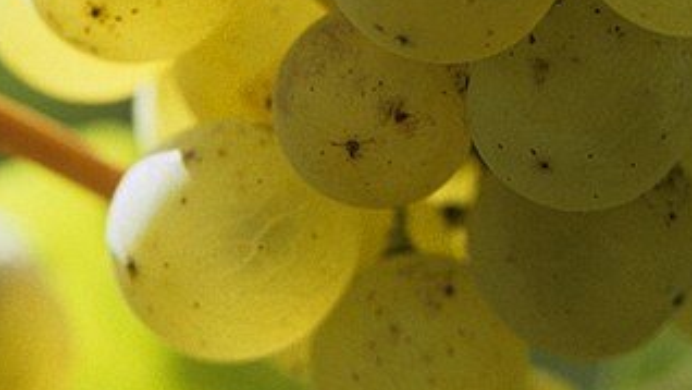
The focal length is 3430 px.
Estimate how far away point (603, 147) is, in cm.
19.9
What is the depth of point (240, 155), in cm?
21.4
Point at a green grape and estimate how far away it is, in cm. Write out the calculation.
Pixel: (227, 245)
Edges: (118, 188), (336, 299)
Apparent size = sqrt((336 - 118)^2 + (299 - 188)^2) = 245 px
Physical size ≈ 1.5 cm
Distance from the camera = focal length * physical size / apparent size = 3430 * 1.5 / 245 = 21.0 cm
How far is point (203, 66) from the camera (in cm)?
22.3
